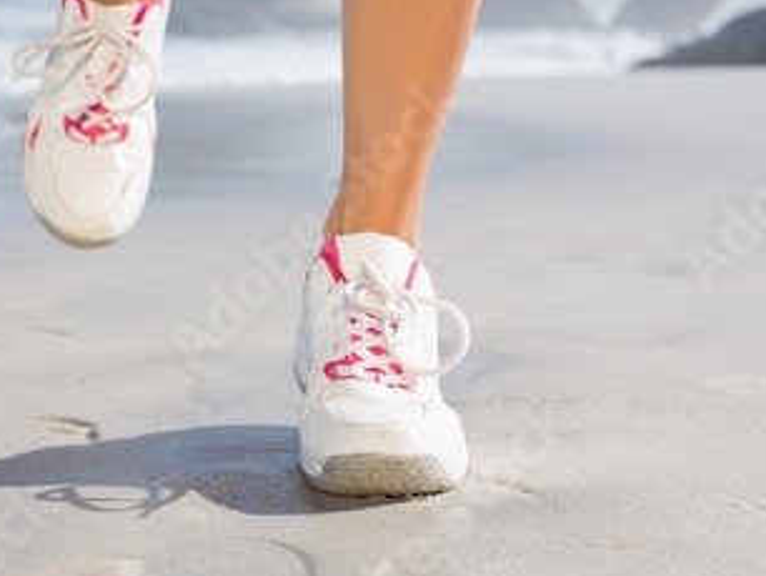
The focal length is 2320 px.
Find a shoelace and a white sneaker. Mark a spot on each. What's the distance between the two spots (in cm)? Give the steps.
Shoelace: at (88, 73), depth: about 156.8 cm
White sneaker: at (93, 113), depth: about 156.4 cm
Offset across the image: about 2.8 cm
Depth offset = 156.8 - 156.4 = 0.4 cm
Distance = sqrt(offset across the image^2 + depth offset^2) = sqrt(2.8^2 + 0.4^2) = 2.8 cm
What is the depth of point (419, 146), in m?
1.302
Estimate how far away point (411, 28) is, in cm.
129.9
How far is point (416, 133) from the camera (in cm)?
129.9
